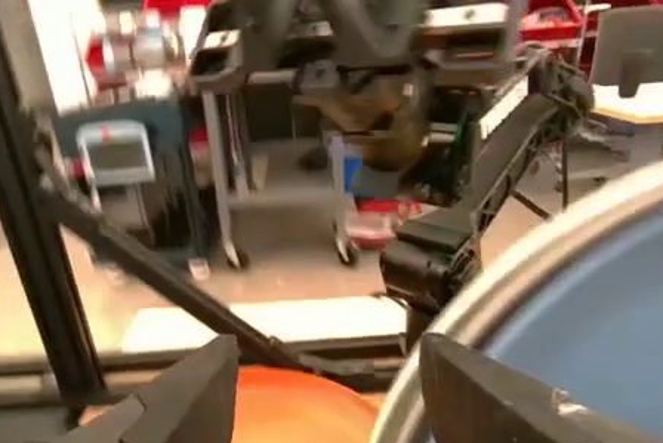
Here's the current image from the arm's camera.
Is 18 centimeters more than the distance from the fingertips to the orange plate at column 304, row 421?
no
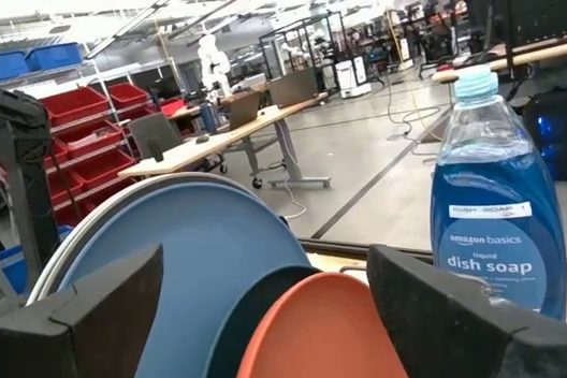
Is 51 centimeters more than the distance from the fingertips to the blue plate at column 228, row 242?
yes
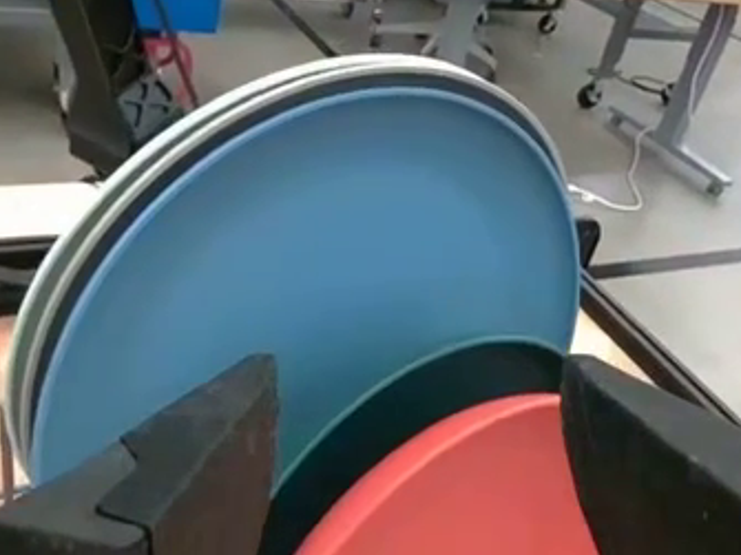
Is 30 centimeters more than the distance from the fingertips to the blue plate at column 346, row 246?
yes
